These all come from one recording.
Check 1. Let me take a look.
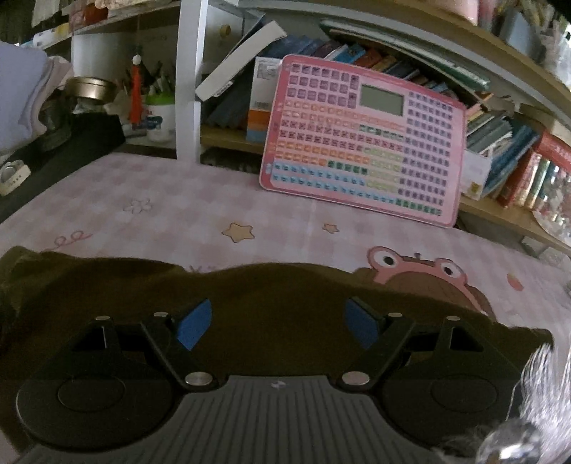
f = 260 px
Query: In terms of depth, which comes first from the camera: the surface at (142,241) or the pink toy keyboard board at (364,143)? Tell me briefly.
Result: The surface at (142,241) sits closer.
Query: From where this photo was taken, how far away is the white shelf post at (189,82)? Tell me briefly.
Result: I'd say 35.3 centimeters.
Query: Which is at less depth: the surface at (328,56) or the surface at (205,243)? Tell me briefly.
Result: Closer: the surface at (205,243)
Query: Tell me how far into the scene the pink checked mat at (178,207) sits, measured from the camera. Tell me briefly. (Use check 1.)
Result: Around 31.8 centimeters.
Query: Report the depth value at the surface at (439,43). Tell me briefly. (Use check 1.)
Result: Somewhere near 31.1 centimeters.
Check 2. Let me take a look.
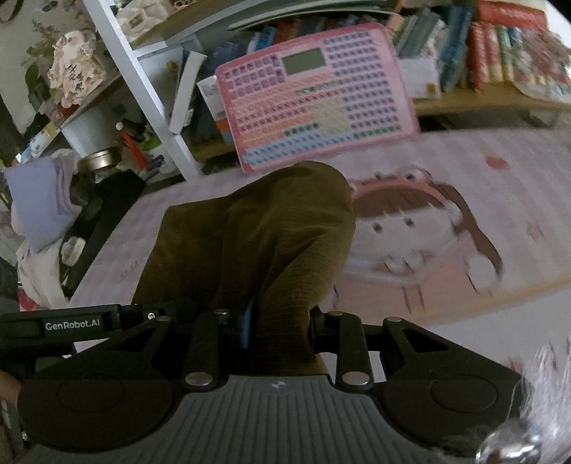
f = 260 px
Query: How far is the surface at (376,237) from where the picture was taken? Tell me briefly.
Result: 27.1 centimeters.
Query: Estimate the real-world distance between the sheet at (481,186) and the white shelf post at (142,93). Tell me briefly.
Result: ~58.3 centimeters
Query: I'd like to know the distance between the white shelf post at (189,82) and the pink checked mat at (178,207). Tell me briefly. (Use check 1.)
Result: Roughly 21.0 centimeters.
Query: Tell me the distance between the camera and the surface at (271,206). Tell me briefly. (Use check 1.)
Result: Roughly 34.2 centimeters from the viewpoint.
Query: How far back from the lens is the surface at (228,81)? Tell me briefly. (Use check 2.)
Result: Its depth is about 41.2 centimeters.
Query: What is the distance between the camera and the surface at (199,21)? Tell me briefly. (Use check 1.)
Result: 29.1 centimeters from the camera.
